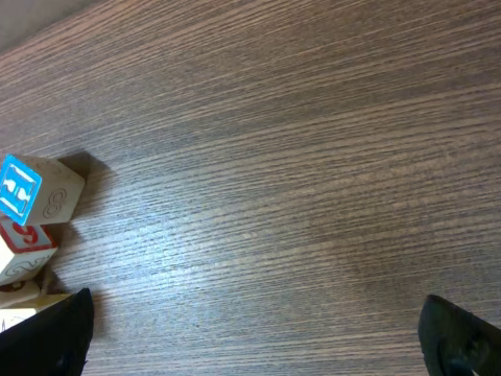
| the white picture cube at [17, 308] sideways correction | left by 12.8cm |
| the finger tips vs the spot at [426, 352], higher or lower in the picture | higher |
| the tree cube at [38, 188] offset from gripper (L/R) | left by 11.6cm |
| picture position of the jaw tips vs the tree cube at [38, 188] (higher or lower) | lower |
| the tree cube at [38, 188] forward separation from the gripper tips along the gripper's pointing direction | 8.8cm |
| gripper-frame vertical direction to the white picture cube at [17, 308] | down |
